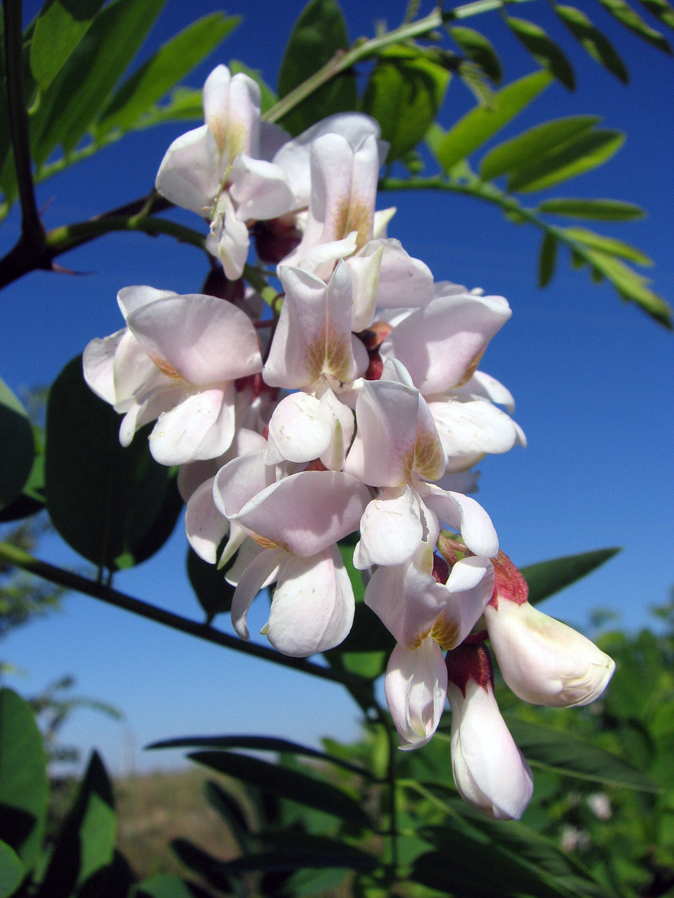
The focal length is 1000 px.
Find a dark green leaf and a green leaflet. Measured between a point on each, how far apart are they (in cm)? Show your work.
Dark green leaf: at (257, 746), depth ≈ 17.0 cm
Green leaflet: at (103, 478), depth ≈ 16.5 cm
Gap in the image plane ≈ 5.2 cm
Depth gap = 17.0 − 16.5 = 0.5 cm
Total distance = √(gap in the image plane² + depth gap²) = √(5.2² + 0.5²) = 5.2 cm
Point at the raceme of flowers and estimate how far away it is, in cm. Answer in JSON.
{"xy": [343, 432], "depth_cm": 11.8}
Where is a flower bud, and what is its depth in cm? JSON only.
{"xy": [483, 740], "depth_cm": 11.8}
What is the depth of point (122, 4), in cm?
17.3
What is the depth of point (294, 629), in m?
0.12
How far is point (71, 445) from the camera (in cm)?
16.3
